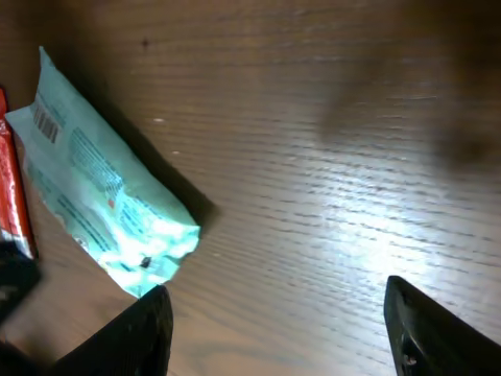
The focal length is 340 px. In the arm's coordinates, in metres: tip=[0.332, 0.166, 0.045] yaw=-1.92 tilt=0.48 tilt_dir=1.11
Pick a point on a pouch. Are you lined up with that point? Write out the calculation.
Pouch: at (96, 198)
Where the gripper would land: (332, 225)
Gap right in the image ≈ -0.122 m
Gap up in the image ≈ -0.004 m
Image right, in the arm's axes = (cos(yaw), sin(yaw)) = (cos(-1.92), sin(-1.92)) = (-0.342, -0.940)
Image up, in the arm's axes = (-sin(yaw), cos(yaw)) = (0.940, -0.342)
Move = gap right * image right + gap up * image up = -0.122 * (-0.342, -0.940) + (-0.004) * (0.940, -0.342) = (0.038, 0.116) m
Goal = tip + move = (0.332, 0.166) + (0.038, 0.116) = (0.370, 0.282) m
Length of the move = sqrt(0.038^2 + 0.116^2) = 0.122 m
Lined up (within 0.02 m)? 0.122 >= 0.02, so no
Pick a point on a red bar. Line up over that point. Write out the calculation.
Red bar: at (1, 168)
Where the gripper would land: (332, 225)
Gap right in the image ≈ -0.247 m
Gap up in the image ≈ -0.010 m, ignoring height (the point only appears above the landing spot because of the viewpoint)
Image right, in the arm's axes = (cos(yaw), sin(yaw)) = (cos(-1.92), sin(-1.92)) = (-0.342, -0.940)
Image up, in the arm's axes = (-sin(yaw), cos(yaw)) = (0.940, -0.342)
Move = gap right * image right + gap up * image up = -0.247 * (-0.342, -0.940) + (-0.010) * (0.940, -0.342) = (0.075, 0.236) m
Goal = tip + move = (0.332, 0.166) + (0.075, 0.236) = (0.407, 0.402) m
Length of the move = sqrt(0.075^2 + 0.236^2) = 0.248 m
Lined up to begin with (within 0.02 m)? 0.248 >= 0.02, so no
